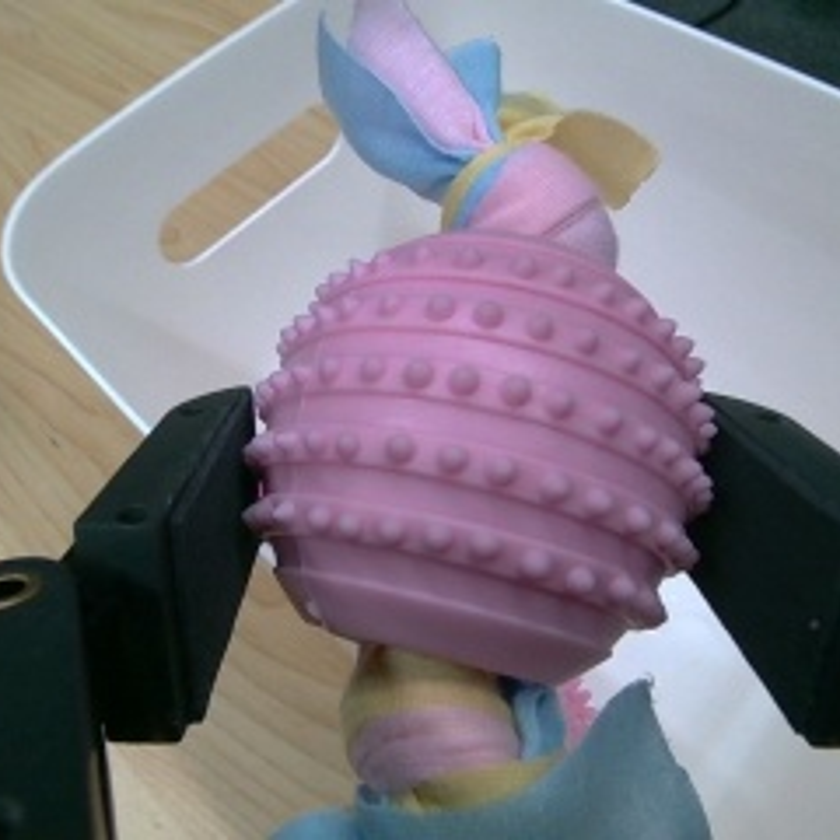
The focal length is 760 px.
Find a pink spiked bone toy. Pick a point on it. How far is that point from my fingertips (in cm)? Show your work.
Where the fingertips would meet: pixel (468, 464), depth ≈ 11.2 cm
Pink spiked bone toy: pixel (474, 453), depth ≈ 7.4 cm
Ahead = object depth − fingertip depth = 7.4 − 11.2 = -3.8 cm
Right of the fingertips ≈ -0.2 cm
Down from the fingertips ≈ -0.3 cm
Straight-line distance = √(ahead² + right² + down²) = √((-3.8)² + (-0.2)² + (-0.3)²) = 3.8 cm
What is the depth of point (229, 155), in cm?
24.9
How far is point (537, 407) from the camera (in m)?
0.076
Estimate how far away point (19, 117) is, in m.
0.449
